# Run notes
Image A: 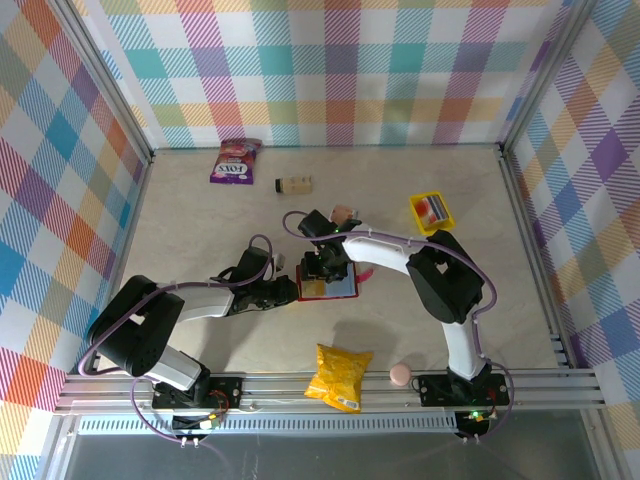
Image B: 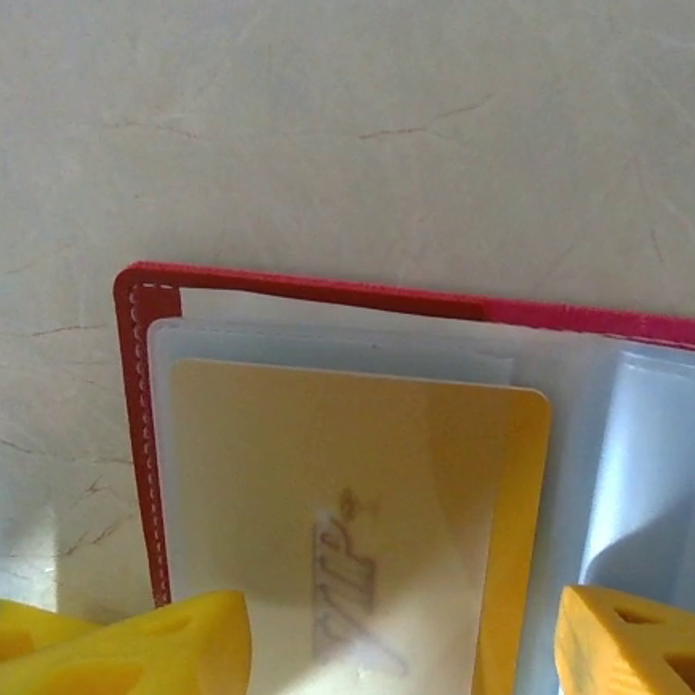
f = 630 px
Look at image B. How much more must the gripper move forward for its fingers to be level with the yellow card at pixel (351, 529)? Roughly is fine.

Approximately 1 centimeter.

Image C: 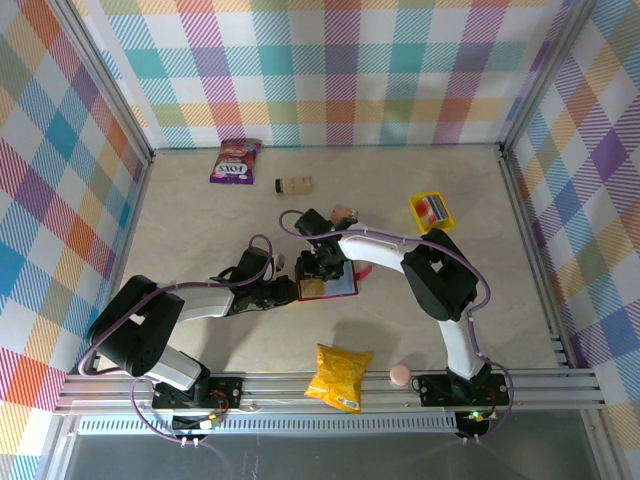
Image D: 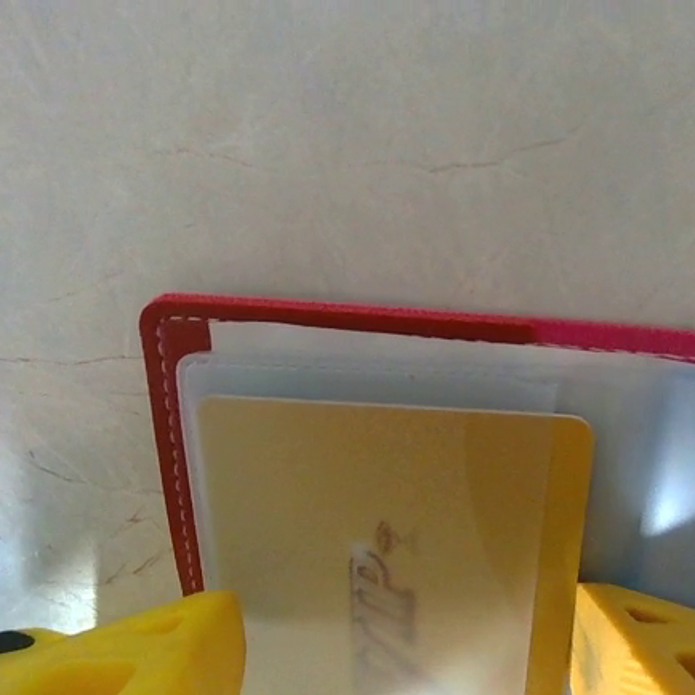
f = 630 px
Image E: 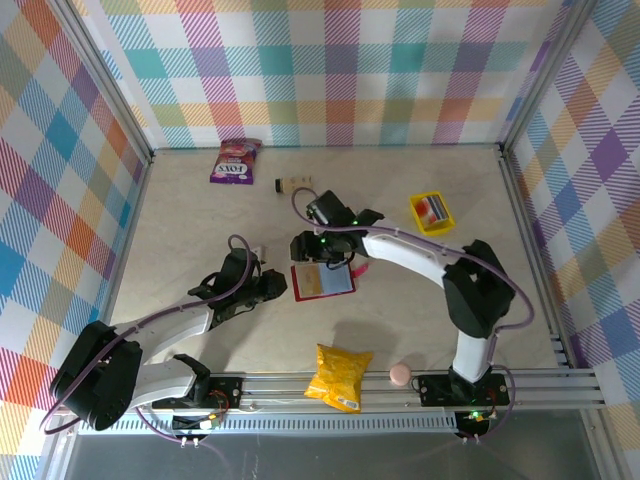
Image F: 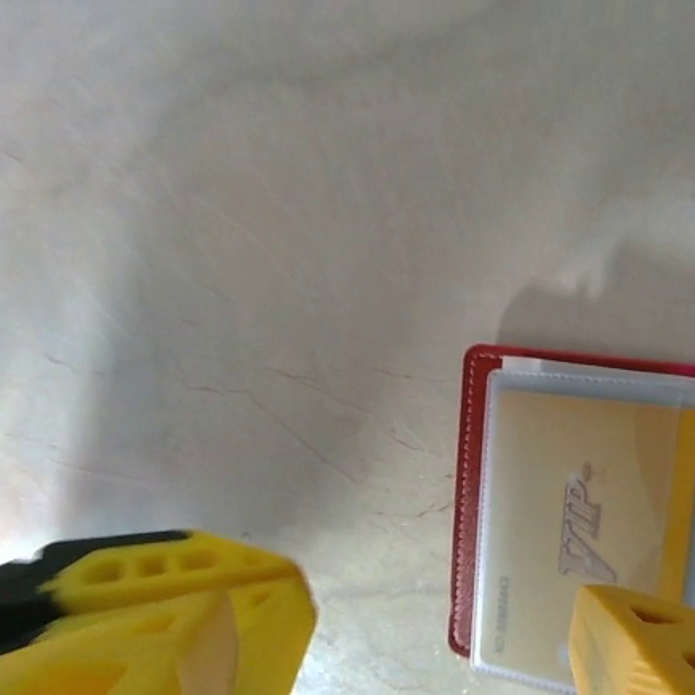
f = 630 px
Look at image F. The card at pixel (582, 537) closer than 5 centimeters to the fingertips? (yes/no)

No.

